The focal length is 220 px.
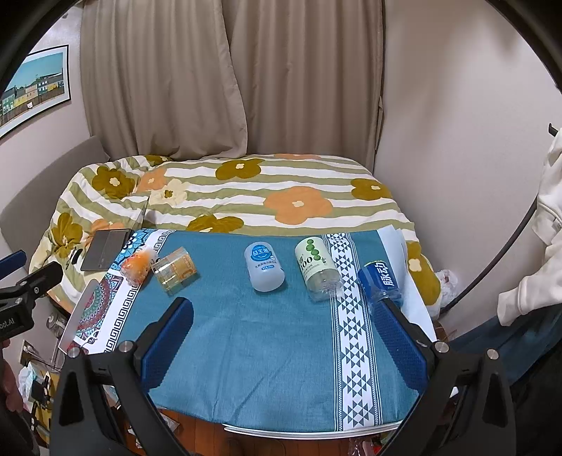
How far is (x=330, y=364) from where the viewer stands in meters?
0.280

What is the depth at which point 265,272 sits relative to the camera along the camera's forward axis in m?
0.350

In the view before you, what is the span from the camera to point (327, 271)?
1.142ft

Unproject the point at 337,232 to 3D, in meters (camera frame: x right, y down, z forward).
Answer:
(0.200, -0.024, 0.768)

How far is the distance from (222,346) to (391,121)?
4.521ft

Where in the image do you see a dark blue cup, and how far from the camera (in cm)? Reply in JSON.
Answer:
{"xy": [381, 282], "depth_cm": 32.2}

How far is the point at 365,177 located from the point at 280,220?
2.012 feet

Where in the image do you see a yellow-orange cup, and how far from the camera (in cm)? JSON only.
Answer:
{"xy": [174, 271], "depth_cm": 35.9}

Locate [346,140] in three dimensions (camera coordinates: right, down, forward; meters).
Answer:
(0.463, -0.698, 1.379)

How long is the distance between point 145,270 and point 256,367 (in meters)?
0.293

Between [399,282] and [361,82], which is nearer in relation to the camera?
[399,282]

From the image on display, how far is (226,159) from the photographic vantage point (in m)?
1.264

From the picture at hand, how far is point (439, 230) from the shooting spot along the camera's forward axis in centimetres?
75.8

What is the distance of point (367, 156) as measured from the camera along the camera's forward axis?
135.3cm

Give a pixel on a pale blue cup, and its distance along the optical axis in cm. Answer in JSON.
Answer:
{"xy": [265, 267], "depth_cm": 35.4}

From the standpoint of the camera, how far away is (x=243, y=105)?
1.165 meters

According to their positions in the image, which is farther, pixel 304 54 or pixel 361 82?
pixel 361 82

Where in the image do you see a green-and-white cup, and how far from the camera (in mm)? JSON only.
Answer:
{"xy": [317, 268], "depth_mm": 350}

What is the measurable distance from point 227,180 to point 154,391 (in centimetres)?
99.2

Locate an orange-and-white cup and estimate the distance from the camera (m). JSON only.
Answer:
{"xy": [138, 266], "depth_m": 0.363}

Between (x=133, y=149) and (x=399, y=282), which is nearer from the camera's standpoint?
(x=399, y=282)

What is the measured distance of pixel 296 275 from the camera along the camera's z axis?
0.411 meters
